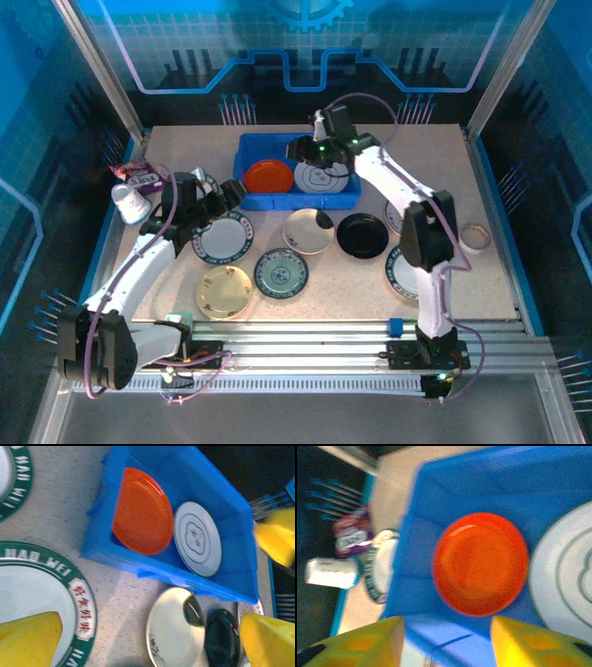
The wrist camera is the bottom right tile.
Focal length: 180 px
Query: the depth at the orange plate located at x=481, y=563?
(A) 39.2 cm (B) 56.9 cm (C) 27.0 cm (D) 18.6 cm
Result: C
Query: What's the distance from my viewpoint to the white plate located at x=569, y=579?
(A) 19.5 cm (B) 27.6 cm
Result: A
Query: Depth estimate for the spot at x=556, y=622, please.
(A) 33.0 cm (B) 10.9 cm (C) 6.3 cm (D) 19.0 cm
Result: D
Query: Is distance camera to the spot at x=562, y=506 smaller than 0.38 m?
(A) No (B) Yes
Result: B
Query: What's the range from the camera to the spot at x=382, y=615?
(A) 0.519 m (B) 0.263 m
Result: B
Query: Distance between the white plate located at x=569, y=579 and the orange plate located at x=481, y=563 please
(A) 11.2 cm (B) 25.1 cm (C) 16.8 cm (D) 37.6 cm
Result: A
